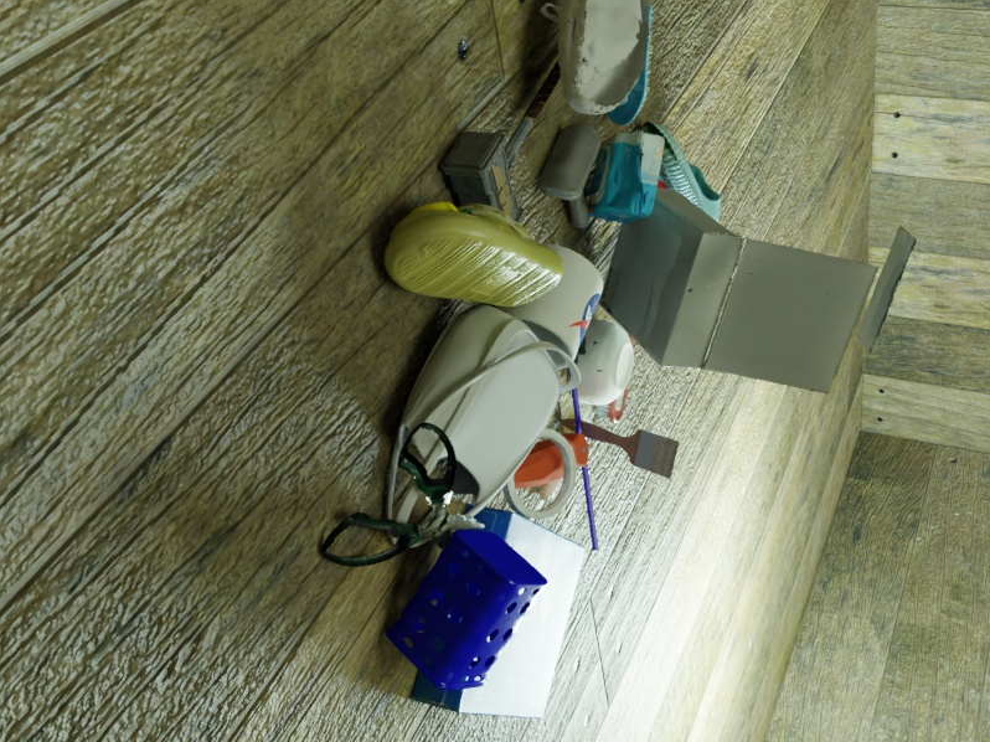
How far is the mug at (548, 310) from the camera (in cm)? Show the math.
Opposite edges: (589, 260), (538, 337)
Physical size across the view ~ 9.2 cm
Apparent size = sqrt((589 - 538)**2 + (337 - 260)**2) = 92 px
Focal length ~ 1140 px
Depth = focal length * physical size / apparent size = 1140 * 9.2 / 92 = 114.0 cm
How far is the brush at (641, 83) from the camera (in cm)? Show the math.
Opposite edges: (652, 9), (609, 119)
Physical size across the view ~ 13.2 cm
Apparent size = sqrt((652 - 609)**2 + (119 - 9)**2) = 118 px
Depth = focal length * physical size / apparent size = 1140 * 13.2 / 118 = 127.5 cm
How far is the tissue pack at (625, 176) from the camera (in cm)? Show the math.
Opposite edges: (638, 130), (616, 222)
Physical size across the view ~ 10.4 cm
Apparent size = sqrt((638 - 616)**2 + (222 - 130)**2) = 95 px
Depth = focal length * physical size / apparent size = 1140 * 10.4 / 95 = 124.8 cm
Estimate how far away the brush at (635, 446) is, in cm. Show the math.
Opposite edges: (560, 421), (674, 464)
Physical size across the view ~ 14.0 cm
Apparent size = sqrt((674 - 560)**2 + (464 - 421)**2) = 122 px
Depth = focal length * physical size / apparent size = 1140 * 14.0 / 122 = 130.8 cm
